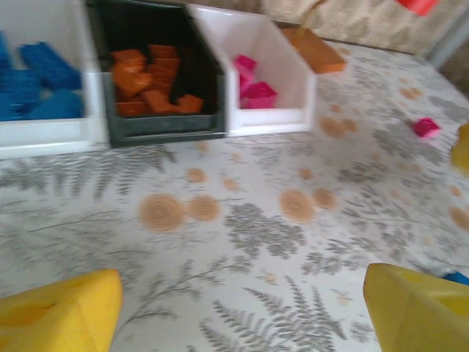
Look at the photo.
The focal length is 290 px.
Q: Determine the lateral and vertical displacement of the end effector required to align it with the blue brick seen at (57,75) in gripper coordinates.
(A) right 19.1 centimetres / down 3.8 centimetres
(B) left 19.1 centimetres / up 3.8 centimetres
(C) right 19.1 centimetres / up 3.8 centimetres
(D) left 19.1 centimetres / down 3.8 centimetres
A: (B) left 19.1 centimetres / up 3.8 centimetres
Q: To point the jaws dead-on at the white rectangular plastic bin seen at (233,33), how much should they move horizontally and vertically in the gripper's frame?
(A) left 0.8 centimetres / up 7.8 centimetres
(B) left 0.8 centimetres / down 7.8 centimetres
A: (A) left 0.8 centimetres / up 7.8 centimetres
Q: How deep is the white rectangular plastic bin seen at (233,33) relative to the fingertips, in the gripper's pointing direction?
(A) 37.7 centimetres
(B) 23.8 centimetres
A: (A) 37.7 centimetres
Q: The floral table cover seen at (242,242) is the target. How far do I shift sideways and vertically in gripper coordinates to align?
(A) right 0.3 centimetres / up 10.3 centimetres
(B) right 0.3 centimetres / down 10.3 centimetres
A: (B) right 0.3 centimetres / down 10.3 centimetres
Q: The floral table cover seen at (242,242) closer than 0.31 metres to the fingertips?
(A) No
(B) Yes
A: (B) Yes
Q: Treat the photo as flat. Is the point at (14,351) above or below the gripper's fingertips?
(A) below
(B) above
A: (A) below
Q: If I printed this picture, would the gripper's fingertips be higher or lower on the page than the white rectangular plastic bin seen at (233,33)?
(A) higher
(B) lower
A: (B) lower
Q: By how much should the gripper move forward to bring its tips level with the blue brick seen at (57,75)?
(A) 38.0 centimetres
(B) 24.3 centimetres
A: (B) 24.3 centimetres
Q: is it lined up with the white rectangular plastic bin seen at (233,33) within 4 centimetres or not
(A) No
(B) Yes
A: (A) No
